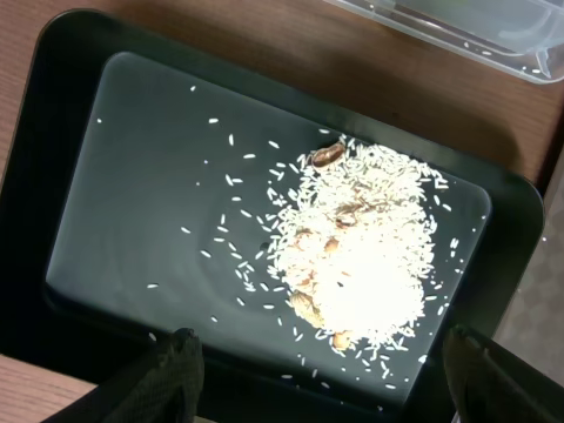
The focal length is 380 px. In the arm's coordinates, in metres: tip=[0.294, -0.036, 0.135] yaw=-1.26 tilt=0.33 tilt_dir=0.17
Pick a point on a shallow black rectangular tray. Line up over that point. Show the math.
Shallow black rectangular tray: at (59, 176)
Spot straight below the gripper: (307, 237)
Offset right in the picture ≈ -0.145 m
Offset up in the picture ≈ 0.036 m
Picture right, in the arm's axes = (cos(yaw), sin(yaw)) = (cos(-1.26), sin(-1.26)) = (0.306, -0.952)
Picture up, in the arm's axes = (-sin(yaw), cos(yaw)) = (0.952, 0.306)
Move = offset right × picture right + offset up × picture up = -0.145 × (0.306, -0.952) + 0.036 × (0.952, 0.306) = (-0.010, 0.149) m
Target = tip + move = (0.294, -0.036) + (-0.010, 0.149) = (0.284, 0.113) m
Length of the move = √((-0.010)² + 0.149²) = 0.149 m
Lined up already (within 0.02 m)? 0.149 ≥ 0.02, so no
